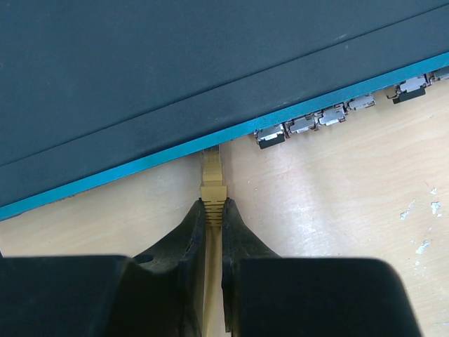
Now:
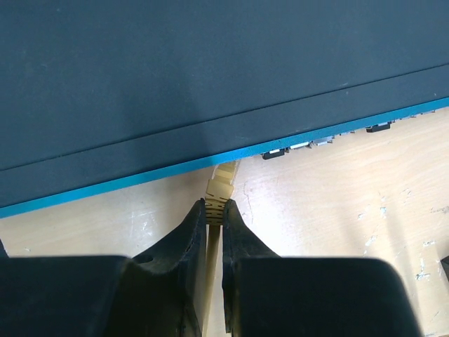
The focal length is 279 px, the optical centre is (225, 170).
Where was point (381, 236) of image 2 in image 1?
[438, 240]
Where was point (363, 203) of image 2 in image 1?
[405, 197]
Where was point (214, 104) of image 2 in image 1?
[181, 83]
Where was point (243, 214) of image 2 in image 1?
[250, 218]
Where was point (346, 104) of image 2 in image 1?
[347, 61]
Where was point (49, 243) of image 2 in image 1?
hidden
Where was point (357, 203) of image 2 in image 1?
[396, 198]
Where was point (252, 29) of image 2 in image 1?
out of view
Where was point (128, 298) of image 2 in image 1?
on the gripper
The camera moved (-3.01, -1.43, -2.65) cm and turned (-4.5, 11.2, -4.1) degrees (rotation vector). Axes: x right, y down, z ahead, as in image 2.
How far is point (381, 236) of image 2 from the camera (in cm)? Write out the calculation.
Match in image 1: (438, 240)
Lens distortion: small
Without the rotation = (438, 240) rotated by (4.5, -11.2, 4.1) degrees = (356, 222)
Disparity in x = 356 - 381 = -25 px
Pixels from centre = 356 - 225 = 131 px
Depth = (focal length * move right - pixels from centre * move ahead) / disparity = (279 * (-3.01) - 131 * (-2.65)) / (-25) = (-839.79 - (-347.15)) / (-25) = -492.64 / (-25) = 19.7 cm
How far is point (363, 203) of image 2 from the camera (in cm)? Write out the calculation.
Match in image 1: (405, 197)
Lens distortion: small
Without the rotation = (405, 197) rotated by (4.5, -11.2, 4.1) degrees = (334, 183)
Disparity in x = 334 - 363 = -29 px
Pixels from centre = 334 - 225 = 109 px
Depth = (focal length * move right - pixels from centre * move ahead) / disparity = (279 * (-3.01) - 109 * (-2.65)) / (-29) = (-839.79 - (-288.85)) / (-29) = -550.94 / (-29) = 19.0 cm
